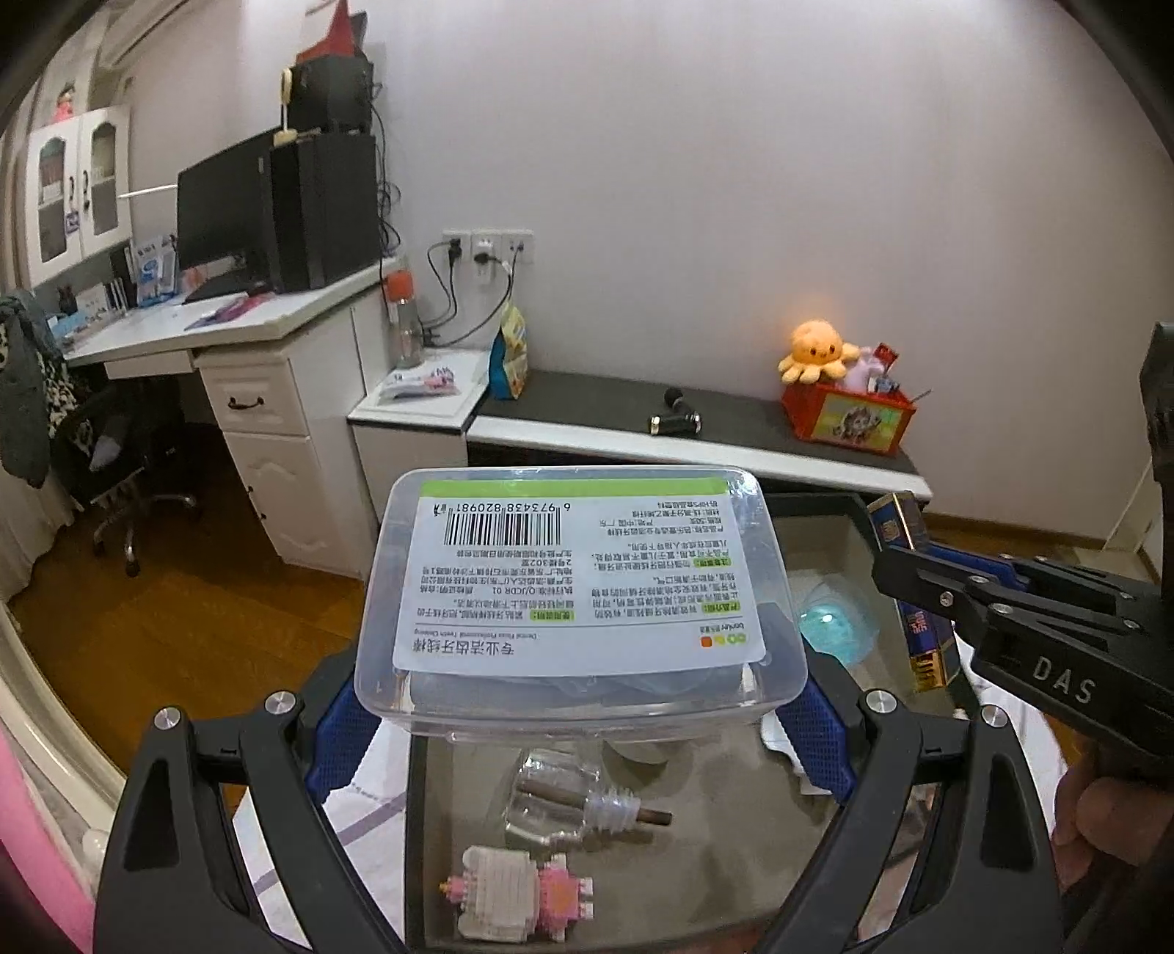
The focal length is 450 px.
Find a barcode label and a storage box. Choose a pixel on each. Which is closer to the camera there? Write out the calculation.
Barcode label: pixel (467, 528), depth ~ 9.3 cm
Storage box: pixel (866, 422), depth ~ 98.8 cm
Depths: 9.3 < 98.8
Answer: barcode label
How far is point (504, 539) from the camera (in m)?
0.092
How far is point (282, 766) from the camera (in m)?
0.051
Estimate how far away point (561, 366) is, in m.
1.250
